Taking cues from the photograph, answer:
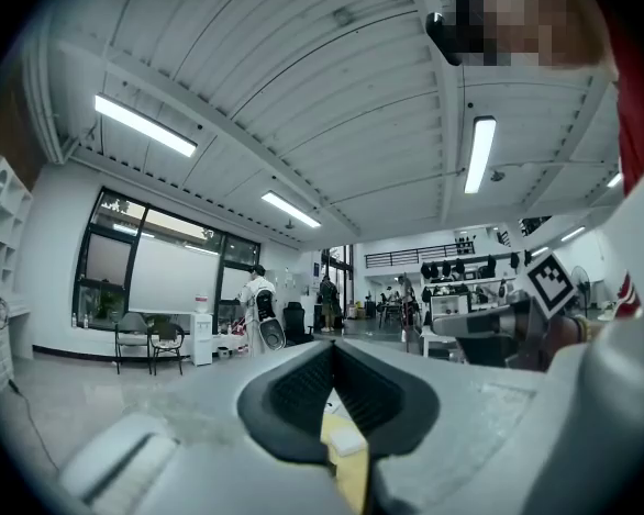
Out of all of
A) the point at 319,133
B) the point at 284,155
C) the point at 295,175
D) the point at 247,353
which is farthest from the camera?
the point at 247,353

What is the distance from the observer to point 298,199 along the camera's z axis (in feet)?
8.751

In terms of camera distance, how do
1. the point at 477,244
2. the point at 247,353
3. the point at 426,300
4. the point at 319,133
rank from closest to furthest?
the point at 319,133
the point at 426,300
the point at 247,353
the point at 477,244

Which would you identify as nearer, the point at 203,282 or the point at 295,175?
the point at 295,175

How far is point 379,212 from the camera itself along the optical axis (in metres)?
2.986

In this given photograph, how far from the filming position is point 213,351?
240.9 cm

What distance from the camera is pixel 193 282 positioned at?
2652mm

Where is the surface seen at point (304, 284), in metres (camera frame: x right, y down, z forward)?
(-0.452, 0.732, 4.337)

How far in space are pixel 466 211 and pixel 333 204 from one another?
2700 mm

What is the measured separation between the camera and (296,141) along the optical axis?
5.082 feet

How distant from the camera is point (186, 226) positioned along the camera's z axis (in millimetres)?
2580

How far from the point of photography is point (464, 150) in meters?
1.367

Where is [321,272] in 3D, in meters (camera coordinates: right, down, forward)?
(-0.017, 0.470, 4.994)

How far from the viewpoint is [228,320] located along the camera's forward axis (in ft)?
10.238

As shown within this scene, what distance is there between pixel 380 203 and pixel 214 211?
3041mm

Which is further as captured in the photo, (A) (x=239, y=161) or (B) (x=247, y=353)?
(B) (x=247, y=353)

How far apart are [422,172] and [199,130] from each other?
107.64 inches

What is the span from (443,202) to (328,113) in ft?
7.128

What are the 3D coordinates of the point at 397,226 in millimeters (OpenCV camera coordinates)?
(1620, -661, 3333)

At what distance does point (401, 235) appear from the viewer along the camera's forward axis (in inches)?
129.64

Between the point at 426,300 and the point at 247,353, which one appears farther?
the point at 247,353

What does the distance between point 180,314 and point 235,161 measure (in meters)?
2.726

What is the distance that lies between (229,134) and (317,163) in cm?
104.2
